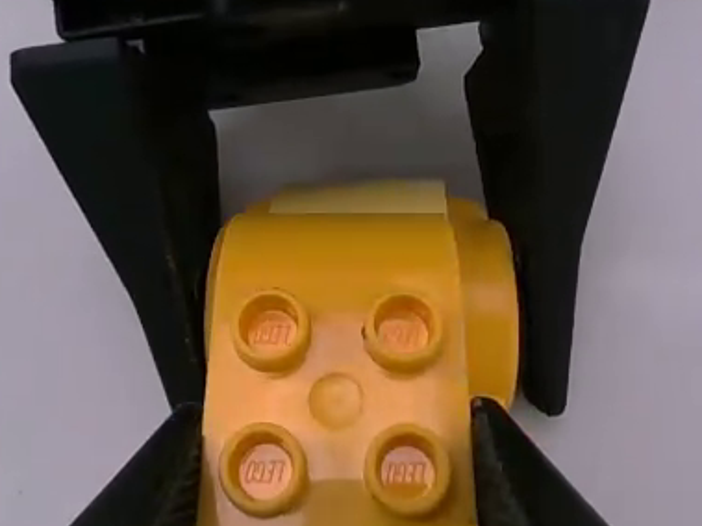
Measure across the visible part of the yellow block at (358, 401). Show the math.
True size ≈ 3.2 cm
Edges: (206, 393), (467, 408)
Size in the image = √((467 − 206)² + (408 − 393)²) = 261 px
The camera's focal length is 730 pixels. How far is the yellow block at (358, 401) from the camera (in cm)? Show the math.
Distance = focal length × true size / size in the image = 730 × 3.2 / 261 = 9.0 cm
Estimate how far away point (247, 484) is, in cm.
8.3
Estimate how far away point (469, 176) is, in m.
0.18
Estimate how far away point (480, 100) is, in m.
0.15
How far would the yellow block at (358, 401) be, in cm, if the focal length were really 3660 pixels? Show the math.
Distance = focal length × true size / size in the image = 3660 × 3.2 / 261 = 44.9 cm
